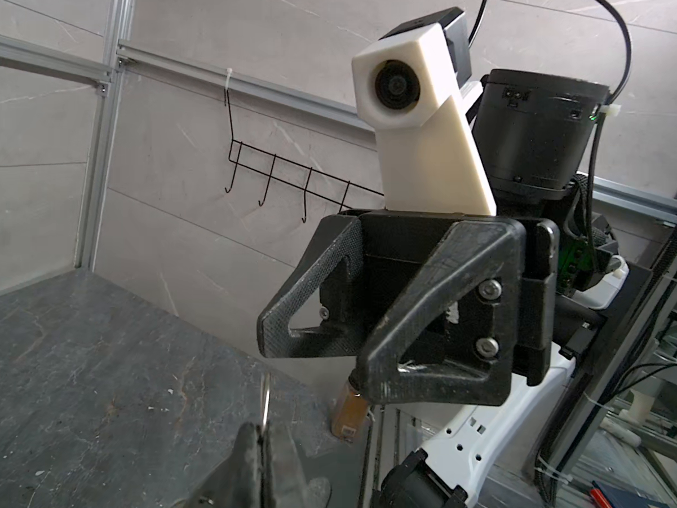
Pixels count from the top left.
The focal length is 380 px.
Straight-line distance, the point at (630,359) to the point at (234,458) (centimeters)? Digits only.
76.0
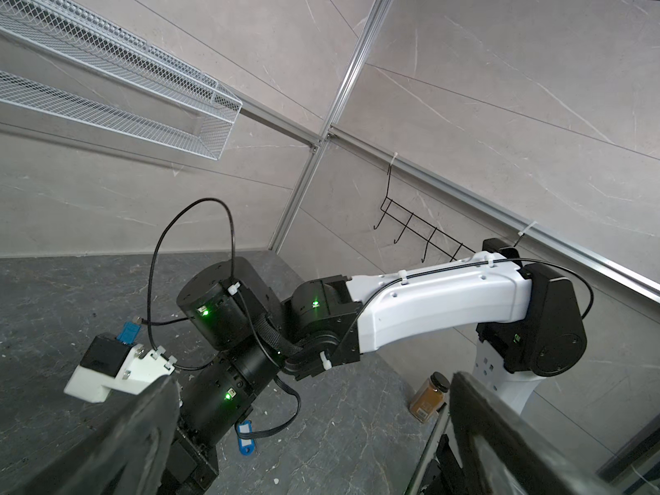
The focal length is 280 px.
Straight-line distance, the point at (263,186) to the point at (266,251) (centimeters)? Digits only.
23.3
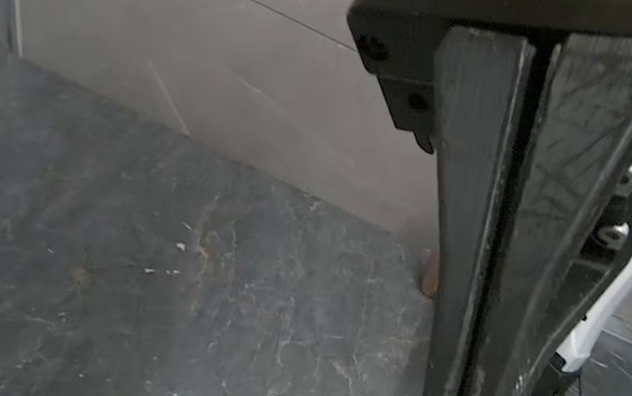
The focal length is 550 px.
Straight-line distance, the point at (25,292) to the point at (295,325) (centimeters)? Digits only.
23.5
